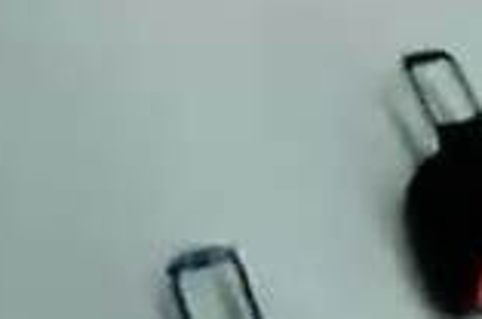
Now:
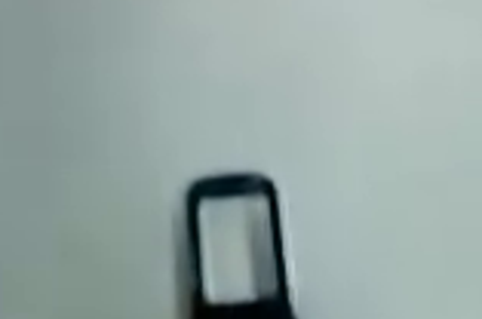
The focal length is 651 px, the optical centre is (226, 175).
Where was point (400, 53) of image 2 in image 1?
out of view
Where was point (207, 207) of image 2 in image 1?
moved
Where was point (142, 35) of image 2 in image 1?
[28, 16]
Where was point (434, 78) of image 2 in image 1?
[244, 3]
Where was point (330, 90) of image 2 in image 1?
[171, 24]
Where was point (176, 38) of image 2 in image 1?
[53, 13]
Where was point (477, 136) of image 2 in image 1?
[283, 33]
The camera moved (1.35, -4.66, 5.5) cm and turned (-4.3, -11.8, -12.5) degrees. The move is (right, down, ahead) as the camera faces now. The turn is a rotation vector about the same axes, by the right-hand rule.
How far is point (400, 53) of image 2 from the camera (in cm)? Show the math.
Match in image 1: out of view, so can't triangulate
Depth: about 17.1 cm
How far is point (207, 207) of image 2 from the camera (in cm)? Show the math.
Match in image 1: it moved, so can't triangulate
Depth: about 15.4 cm
